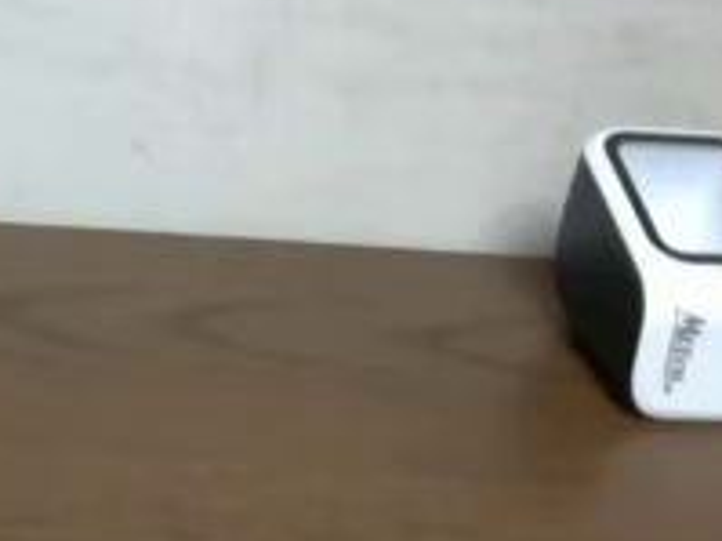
Along the camera's viewing axis, the scanner at (698, 274) is 49.9 centimetres out.
Measured in 3D, the distance from pixel (353, 252) to the scanner at (698, 274) is 18.4 centimetres.
Of pixel (353, 252) and pixel (604, 186), the one sitting further away is pixel (353, 252).
The range from the camera to pixel (625, 212) is 52.0 centimetres.
Of pixel (371, 375) and pixel (524, 172), the camera is closer to pixel (371, 375).
